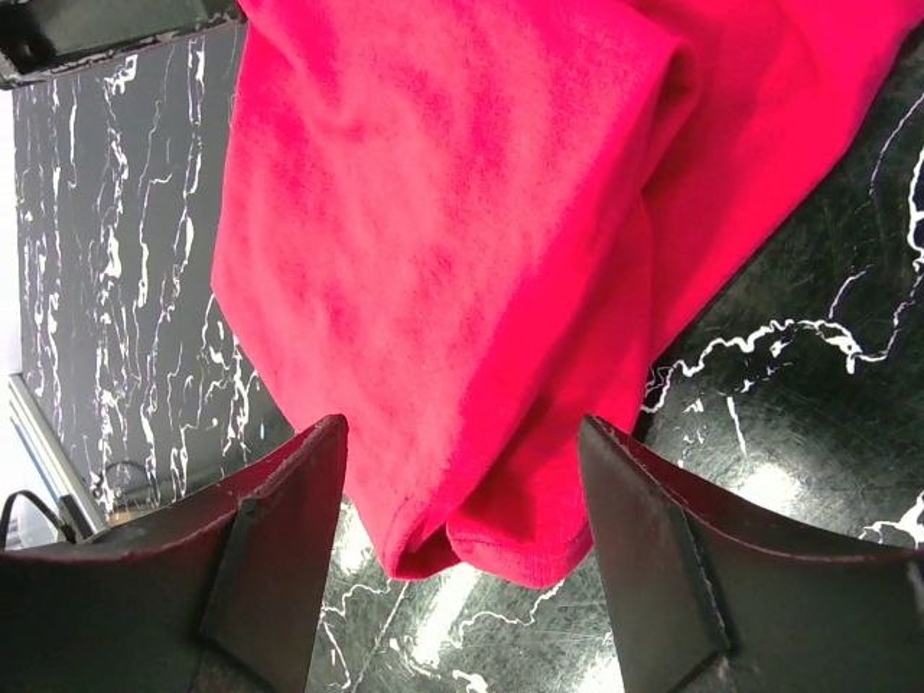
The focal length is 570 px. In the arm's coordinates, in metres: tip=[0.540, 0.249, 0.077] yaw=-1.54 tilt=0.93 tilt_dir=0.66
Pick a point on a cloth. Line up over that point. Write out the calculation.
Cloth: at (488, 198)
Spot straight below the gripper: (512, 407)
Offset right in the picture ≈ -0.006 m
Offset up in the picture ≈ 0.060 m
Picture right, in the arm's axes = (cos(yaw), sin(yaw)) = (cos(-1.54), sin(-1.54)) = (0.031, -1.000)
Picture up, in the arm's axes = (-sin(yaw), cos(yaw)) = (1.000, 0.031)
Move = offset right × picture right + offset up × picture up = -0.006 × (0.031, -1.000) + 0.060 × (1.000, 0.031) = (0.060, 0.008) m
Target = tip + move = (0.540, 0.249) + (0.060, 0.008) = (0.600, 0.257) m
Length of the move = √(0.060² + 0.008²) = 0.061 m
Lined up before moving (within 0.02 m)? 0.061 ≥ 0.02, so no
